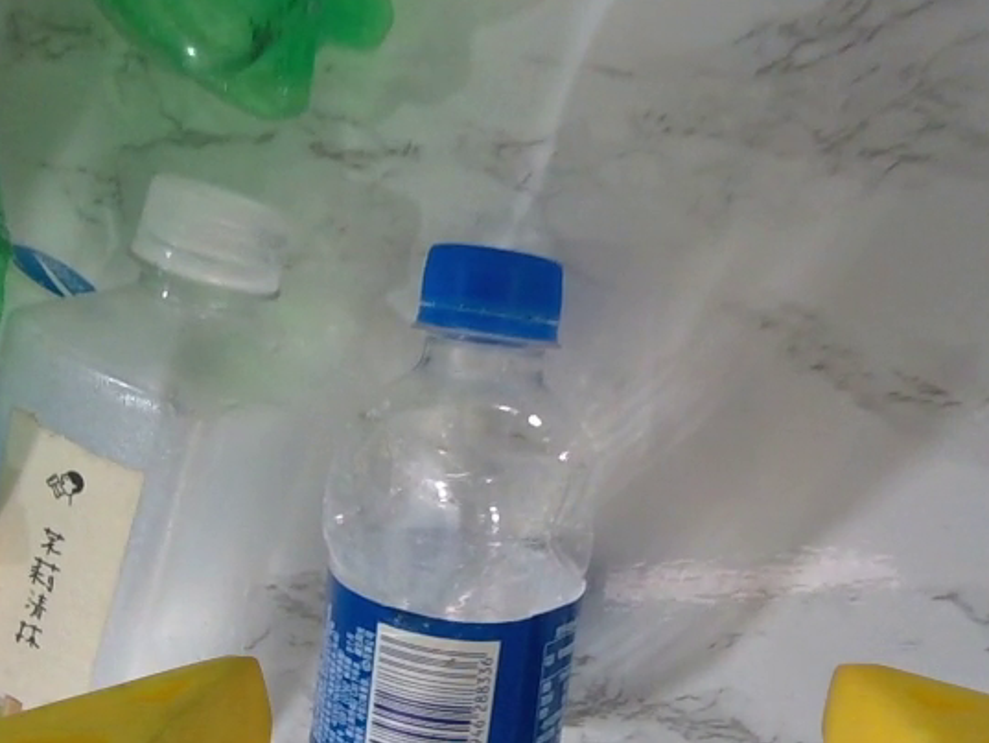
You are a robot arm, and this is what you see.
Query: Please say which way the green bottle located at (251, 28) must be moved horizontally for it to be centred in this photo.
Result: right
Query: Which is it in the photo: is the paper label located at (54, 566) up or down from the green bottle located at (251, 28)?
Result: down
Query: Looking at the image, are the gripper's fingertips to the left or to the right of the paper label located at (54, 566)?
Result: right
